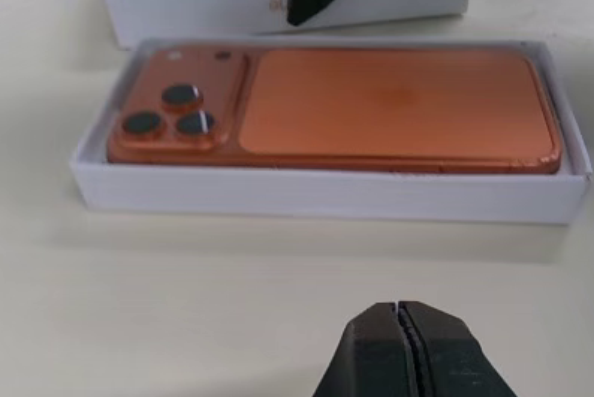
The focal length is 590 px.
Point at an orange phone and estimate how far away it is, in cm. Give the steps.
Location: (207, 105)
Edges: (123, 106), (553, 111)
Span in the image = √((553 - 123)² + (111 - 106)²) = 430 px
Physical span ≈ 15.5 cm
Distance = focal length · physical span / span in the image = 590 · 15.5 / 430 = 21.3 cm
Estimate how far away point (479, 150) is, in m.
0.20
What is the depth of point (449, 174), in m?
0.20
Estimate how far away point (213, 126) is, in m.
0.20
